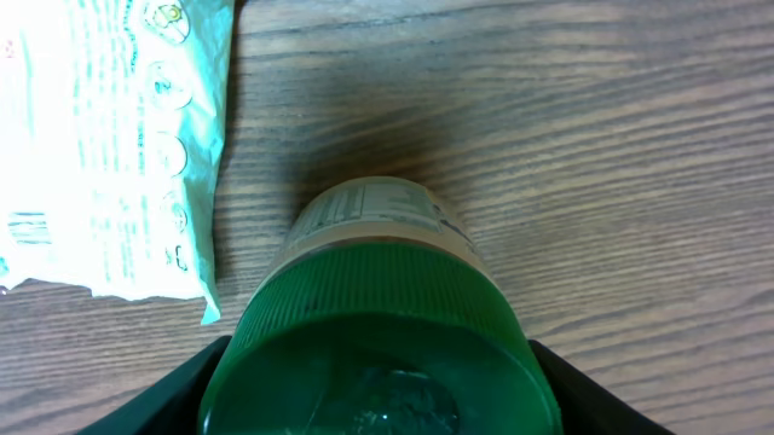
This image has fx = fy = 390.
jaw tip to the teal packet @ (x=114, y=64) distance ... 4.1 inches
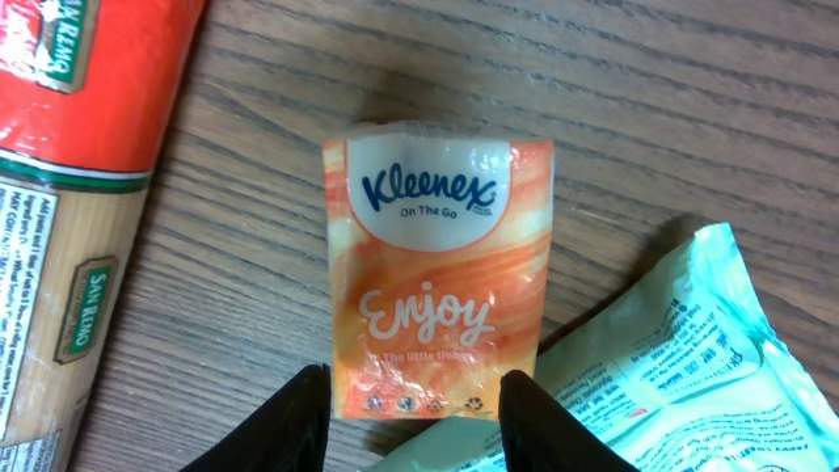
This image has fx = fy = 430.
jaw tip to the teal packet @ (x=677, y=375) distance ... 2.6 inches
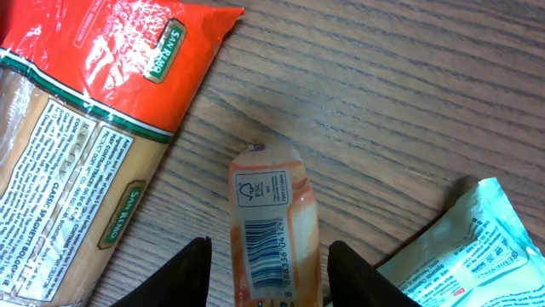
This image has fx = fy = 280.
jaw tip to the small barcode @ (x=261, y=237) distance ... 0.4 inches
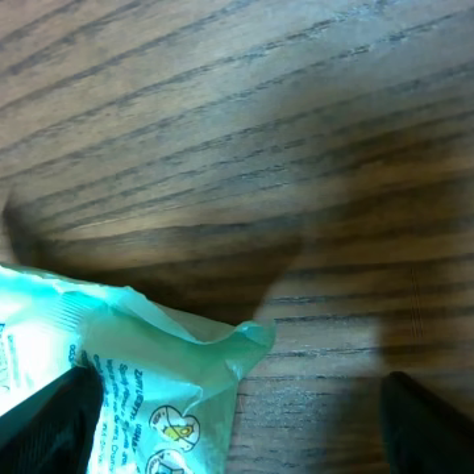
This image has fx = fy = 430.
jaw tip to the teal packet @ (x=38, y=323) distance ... 1.9 inches
